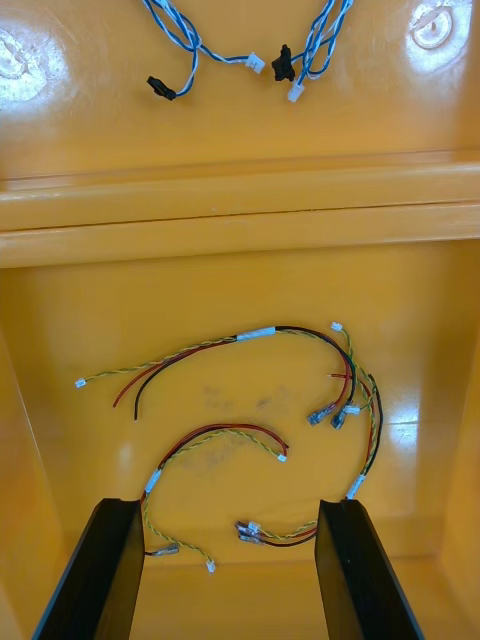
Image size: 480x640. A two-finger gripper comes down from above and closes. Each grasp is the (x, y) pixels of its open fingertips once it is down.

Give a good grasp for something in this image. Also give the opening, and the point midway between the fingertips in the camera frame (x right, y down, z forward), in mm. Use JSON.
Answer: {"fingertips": [[257, 39], [325, 92]], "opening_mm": 41, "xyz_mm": [30, -124, 190]}

